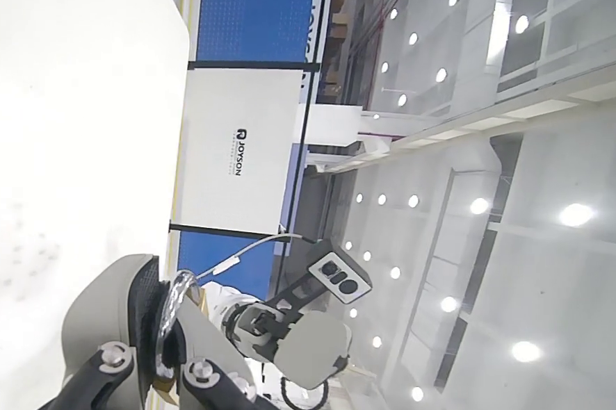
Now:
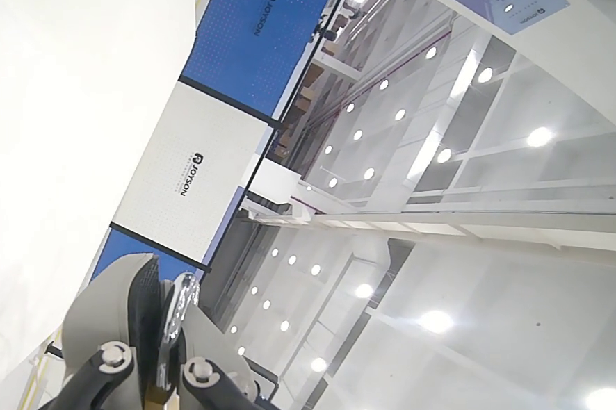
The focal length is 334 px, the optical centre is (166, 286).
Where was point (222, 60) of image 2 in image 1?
[234, 28]
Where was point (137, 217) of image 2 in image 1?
[198, 212]
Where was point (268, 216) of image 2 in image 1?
[339, 163]
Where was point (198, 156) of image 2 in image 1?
[241, 131]
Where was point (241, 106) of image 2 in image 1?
[268, 64]
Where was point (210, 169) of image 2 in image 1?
[257, 139]
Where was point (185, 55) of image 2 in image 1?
[181, 52]
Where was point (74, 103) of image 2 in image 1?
[91, 142]
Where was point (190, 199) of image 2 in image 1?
[246, 176]
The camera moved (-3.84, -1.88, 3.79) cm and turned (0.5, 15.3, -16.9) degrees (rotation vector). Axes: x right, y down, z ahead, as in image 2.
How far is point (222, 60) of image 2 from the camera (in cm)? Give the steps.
Same point in image 1: (234, 28)
Lens distortion: too large to triangulate
Estimated depth: about 276.4 cm
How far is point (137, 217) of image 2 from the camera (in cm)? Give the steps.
Same point in image 1: (198, 212)
Lens distortion: small
Corrected for the turn = (198, 212) rotated by (-0.5, -15.3, 16.9) degrees = (129, 214)
Shift in x = 129 - 137 = -8 px, too small to triangulate
Estimated depth: about 314.2 cm
